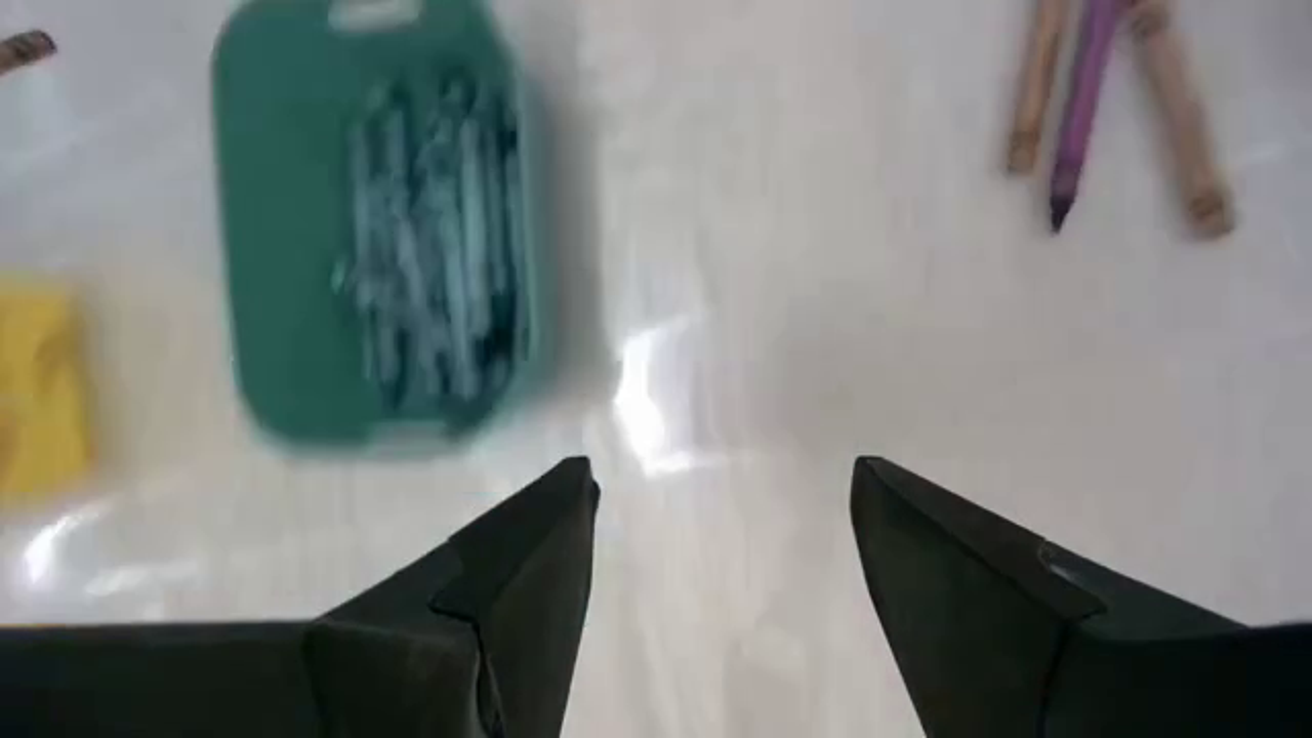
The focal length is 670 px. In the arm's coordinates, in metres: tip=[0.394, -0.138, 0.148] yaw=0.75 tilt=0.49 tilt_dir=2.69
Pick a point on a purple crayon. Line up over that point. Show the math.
Purple crayon: at (1081, 126)
Going straight down, the gripper lands at: (761, 467)
Gap right in the picture ≈ 0.104 m
Gap up in the picture ≈ 0.111 m
Picture right, in the arm's axes = (cos(yaw), sin(yaw)) = (cos(0.75), sin(0.75)) = (0.732, 0.682)
Picture up, in the arm's axes = (-sin(yaw), cos(yaw)) = (-0.682, 0.732)
Move = gap right × picture right + gap up × picture up = 0.104 × (0.732, 0.682) + 0.111 × (-0.682, 0.732) = (0.000, 0.152) m
New position = tip + move = (0.394, -0.138) + (0.000, 0.152) = (0.394, 0.014) m
Length of the move = √(0.000² + 0.152²) = 0.152 m
Lined up to begin with (within 0.02 m)? 0.152 ≥ 0.02, so no
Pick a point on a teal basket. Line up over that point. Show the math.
Teal basket: at (298, 70)
Going straight down, the gripper lands at: (761, 467)
Gap right in the picture ≈ -0.161 m
Gap up in the picture ≈ 0.142 m
Picture right, in the arm's axes = (cos(yaw), sin(yaw)) = (cos(0.75), sin(0.75)) = (0.732, 0.682)
Picture up, in the arm's axes = (-sin(yaw), cos(yaw)) = (-0.682, 0.732)
Move = gap right × picture right + gap up × picture up = -0.161 × (0.732, 0.682) + 0.142 × (-0.682, 0.732) = (-0.215, -0.006) m
New position = tip + move = (0.394, -0.138) + (-0.215, -0.006) = (0.179, -0.144) m
Length of the move = √((-0.215)² + (-0.006)²) = 0.215 m
Lined up to begin with (within 0.02 m)? 0.215 ≥ 0.02, so no
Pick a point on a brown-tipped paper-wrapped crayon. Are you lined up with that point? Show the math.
Brown-tipped paper-wrapped crayon: at (1204, 191)
Going straight down, the gripper lands at: (761, 467)
Gap right in the picture ≈ 0.140 m
Gap up in the picture ≈ 0.087 m
Picture right, in the arm's axes = (cos(yaw), sin(yaw)) = (cos(0.75), sin(0.75)) = (0.732, 0.682)
Picture up, in the arm's axes = (-sin(yaw), cos(yaw)) = (-0.682, 0.732)
Move = gap right × picture right + gap up × picture up = 0.140 × (0.732, 0.682) + 0.087 × (-0.682, 0.732) = (0.043, 0.159) m
New position = tip + move = (0.394, -0.138) + (0.043, 0.159) = (0.437, 0.021) m
Length of the move = √(0.043² + 0.159²) = 0.165 m
Lined up (within 0.02 m)? 0.165 ≥ 0.02, so no
